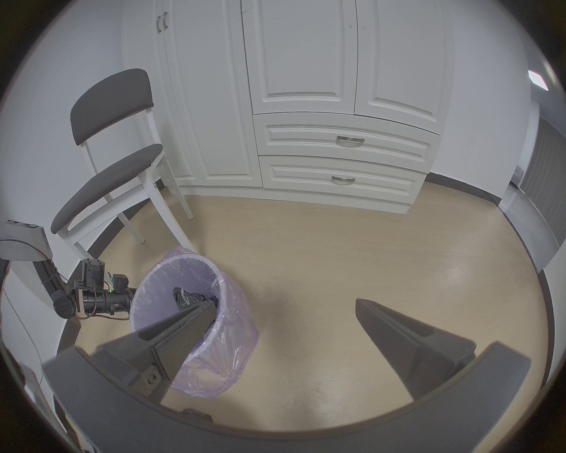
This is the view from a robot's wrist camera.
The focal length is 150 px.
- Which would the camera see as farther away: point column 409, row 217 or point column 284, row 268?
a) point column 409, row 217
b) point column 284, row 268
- a)
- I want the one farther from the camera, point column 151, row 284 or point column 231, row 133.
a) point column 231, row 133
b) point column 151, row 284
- a)
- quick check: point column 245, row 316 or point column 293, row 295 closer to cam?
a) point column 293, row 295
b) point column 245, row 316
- b)
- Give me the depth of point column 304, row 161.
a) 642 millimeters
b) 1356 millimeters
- a)
